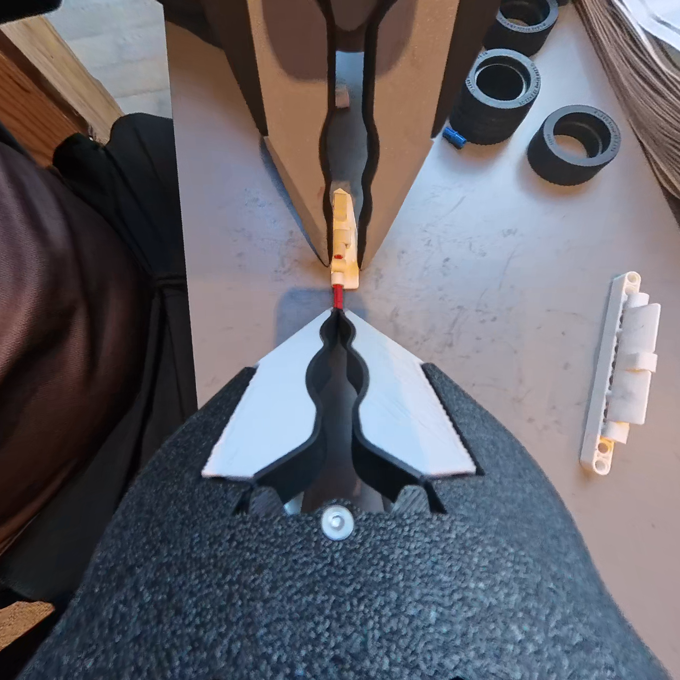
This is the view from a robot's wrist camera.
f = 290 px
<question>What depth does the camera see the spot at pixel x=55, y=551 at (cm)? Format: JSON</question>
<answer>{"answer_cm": 19.2}</answer>
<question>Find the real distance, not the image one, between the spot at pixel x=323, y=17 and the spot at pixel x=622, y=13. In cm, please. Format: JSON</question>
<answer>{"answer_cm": 21.3}</answer>
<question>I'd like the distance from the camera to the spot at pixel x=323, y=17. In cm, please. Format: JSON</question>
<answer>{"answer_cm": 8.9}</answer>
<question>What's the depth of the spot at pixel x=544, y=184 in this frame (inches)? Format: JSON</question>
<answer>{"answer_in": 6.6}</answer>
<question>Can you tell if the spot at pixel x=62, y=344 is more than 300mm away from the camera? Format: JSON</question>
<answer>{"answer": false}</answer>
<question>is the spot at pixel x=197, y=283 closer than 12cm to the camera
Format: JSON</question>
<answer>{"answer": false}</answer>
